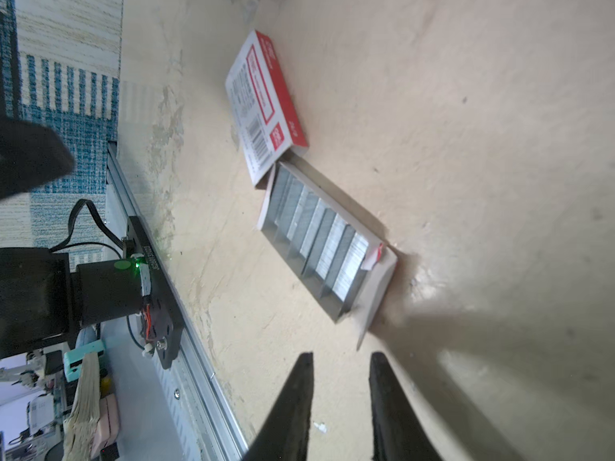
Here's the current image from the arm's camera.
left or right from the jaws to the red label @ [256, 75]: left
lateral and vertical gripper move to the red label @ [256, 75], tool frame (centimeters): left: 4.3, up: 8.6
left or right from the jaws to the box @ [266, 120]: left
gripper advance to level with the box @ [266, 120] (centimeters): 8.2
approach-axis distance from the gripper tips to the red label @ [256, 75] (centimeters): 9.7
